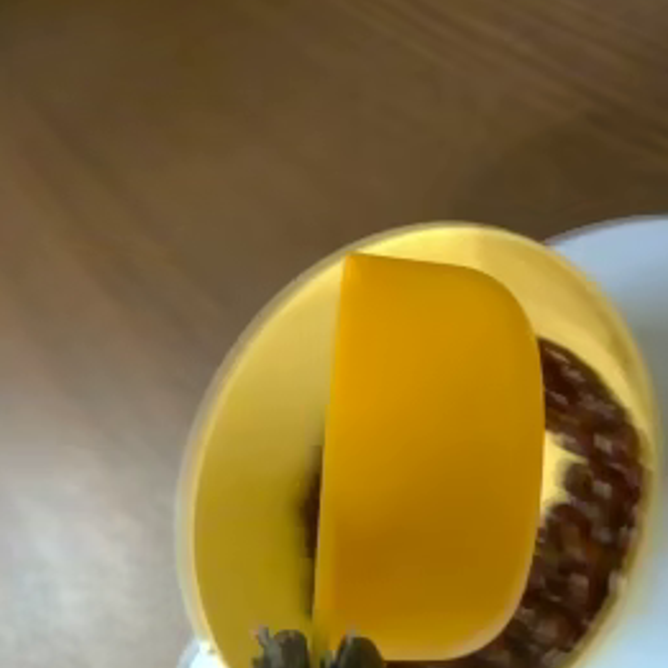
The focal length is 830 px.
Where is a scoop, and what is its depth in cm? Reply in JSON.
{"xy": [418, 454], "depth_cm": 11.0}
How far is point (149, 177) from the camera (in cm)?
42.0
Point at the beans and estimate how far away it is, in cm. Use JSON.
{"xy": [584, 515], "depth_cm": 18.7}
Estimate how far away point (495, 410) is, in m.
0.115
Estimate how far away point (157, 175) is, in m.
0.418
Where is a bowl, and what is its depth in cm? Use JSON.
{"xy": [218, 490], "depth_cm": 21.0}
